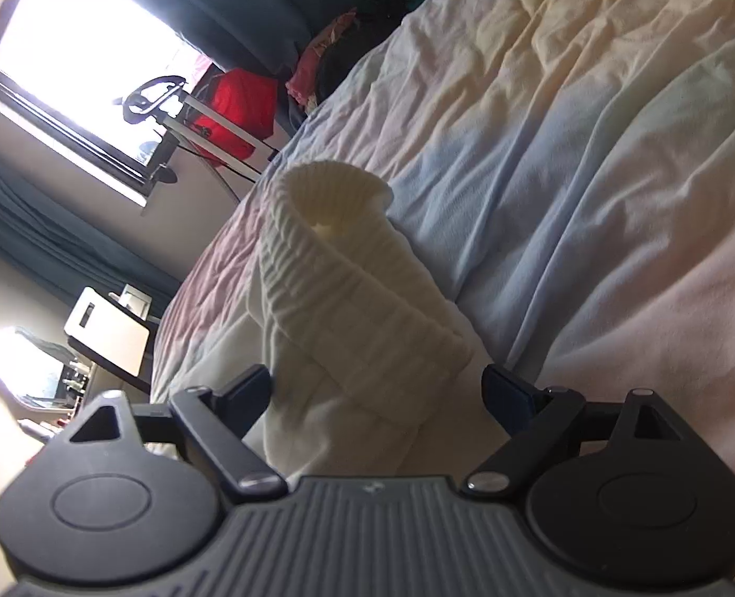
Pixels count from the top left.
Between the surface at (529,395) and the surface at (419,58), how much farther out is the latter? Give it in mm. Digits only.
323

At what distance from the camera does the surface at (479,274) appear? Give it in mm. Digits only.
225

Please report the distance between the lens and the surface at (505,265). Give it in mm. Digits only.
213

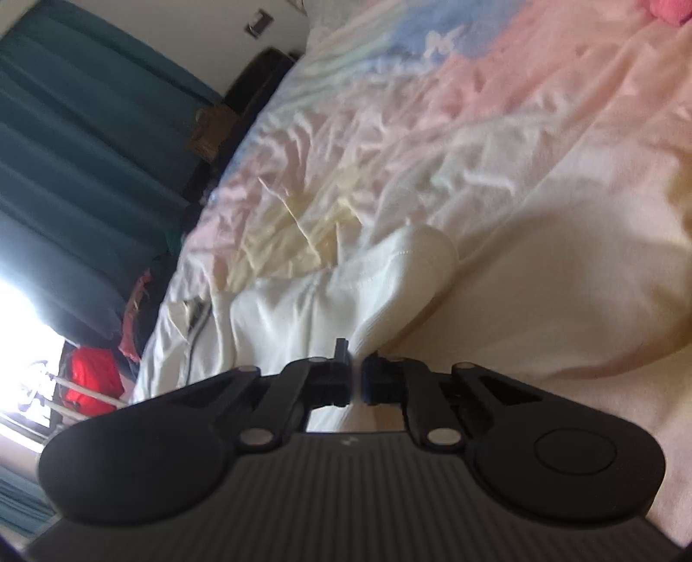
Between the surface at (217,477) and the surface at (464,244), how much farther out is the latter? Give it in mm. Digits only.
141

At what distance from the camera does the surface at (209,201) appear? Give it in mm. Digits only.
693

Please report the distance between the lens and the surface at (286,47). Give it in mm. Digits only.
1217

